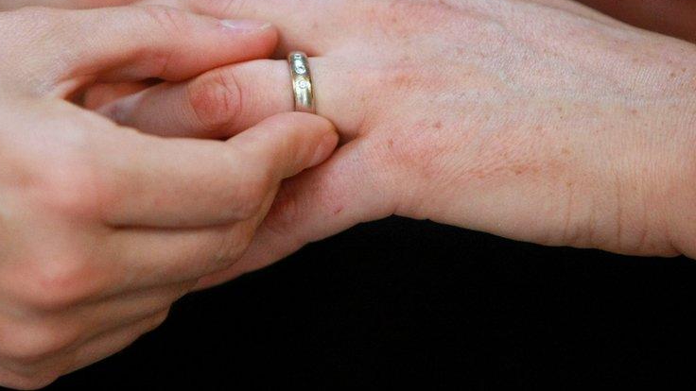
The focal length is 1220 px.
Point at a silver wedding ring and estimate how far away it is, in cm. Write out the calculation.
Pixel: (301, 82)
Edge pixels: (296, 51), (305, 111)
Size in the image = sqrt((305 - 296)**2 + (111 - 51)**2) = 61 px
Real size ~ 2.0 cm
Distance from the camera = focal length * real size / size in the image = 1220 * 2.0 / 61 = 40.0 cm
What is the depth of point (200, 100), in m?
0.396
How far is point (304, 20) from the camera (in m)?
0.416
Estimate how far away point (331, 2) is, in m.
0.418
